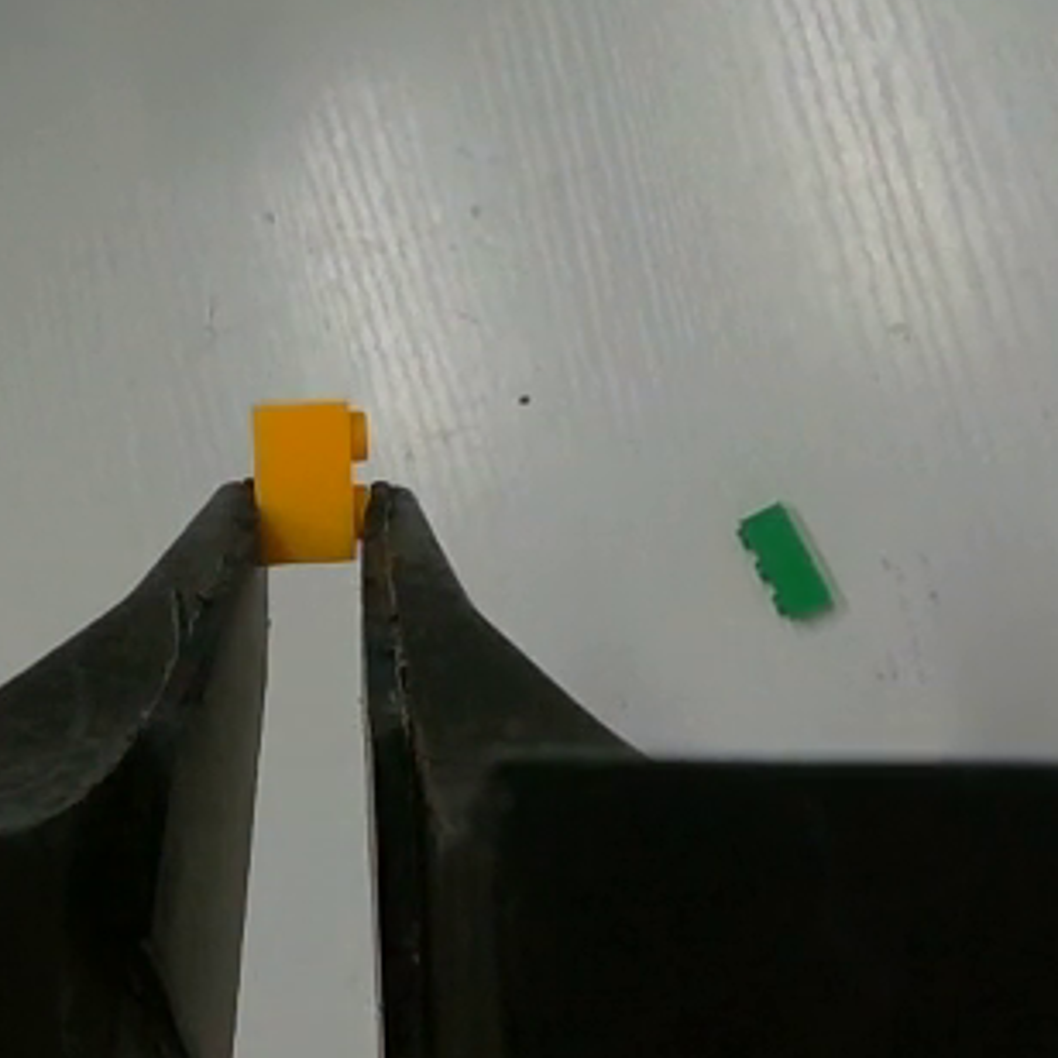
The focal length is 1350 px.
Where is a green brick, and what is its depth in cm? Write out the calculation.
Pixel: (788, 561)
Edges: (758, 508), (818, 621)
Span in pixels = √((818 − 758)² + (621 − 508)²) = 128 px
Actual span ≈ 2.7 cm
Depth = focal length × actual span ÷ span in pixels = 1350 × 2.7 ÷ 128 = 28.5 cm
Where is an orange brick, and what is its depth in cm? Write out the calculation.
Pixel: (310, 482)
Edges: (309, 403), (309, 561)
Span in pixels = 561 − 403 = 158 px
Actual span ≈ 1.6 cm
Depth = focal length × actual span ÷ span in pixels = 1350 × 1.6 ÷ 158 = 13.7 cm
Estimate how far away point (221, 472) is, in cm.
35.0
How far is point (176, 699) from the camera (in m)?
0.09
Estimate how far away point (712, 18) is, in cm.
31.4
